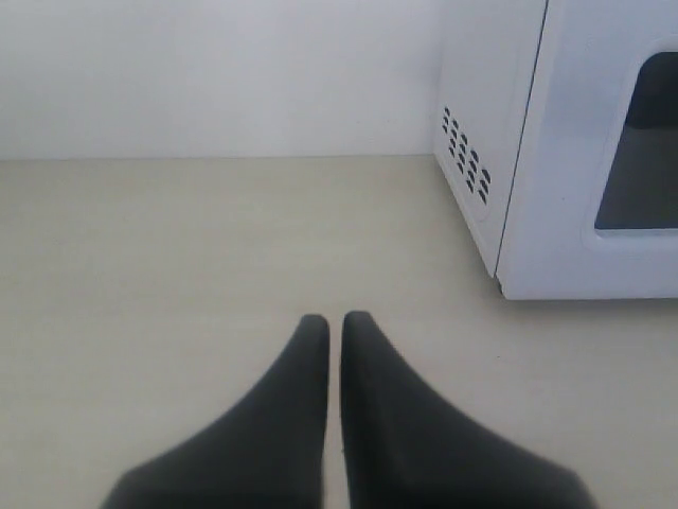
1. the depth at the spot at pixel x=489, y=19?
30.9 cm
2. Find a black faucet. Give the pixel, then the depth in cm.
I can't spot any black faucet.
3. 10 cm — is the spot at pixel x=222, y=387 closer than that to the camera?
no
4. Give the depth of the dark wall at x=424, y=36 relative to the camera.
I can't answer that: there isn't a dark wall in the photo.
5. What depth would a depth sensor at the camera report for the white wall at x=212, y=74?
43.7 cm
